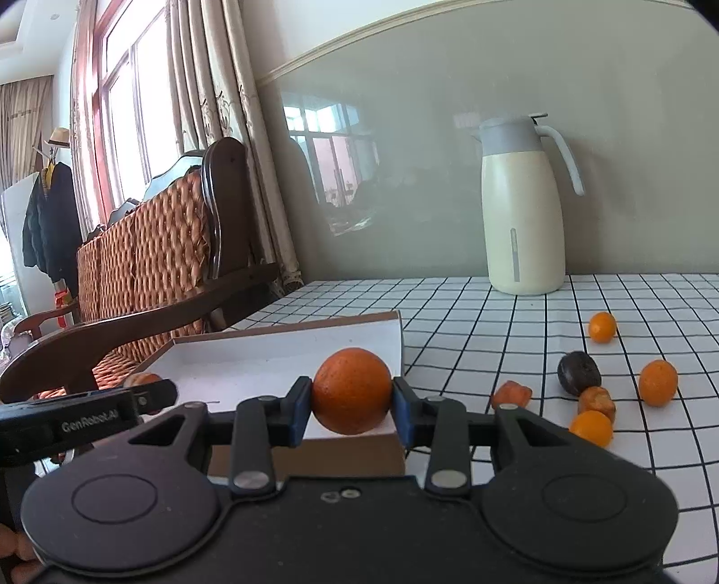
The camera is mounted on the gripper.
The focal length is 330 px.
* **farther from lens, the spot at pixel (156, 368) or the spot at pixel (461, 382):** the spot at pixel (156, 368)
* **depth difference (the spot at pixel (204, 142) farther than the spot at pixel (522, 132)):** 397 mm
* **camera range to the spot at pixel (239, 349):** 438 mm
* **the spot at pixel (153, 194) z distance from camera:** 914 mm
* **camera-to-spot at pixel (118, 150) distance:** 1459 mm
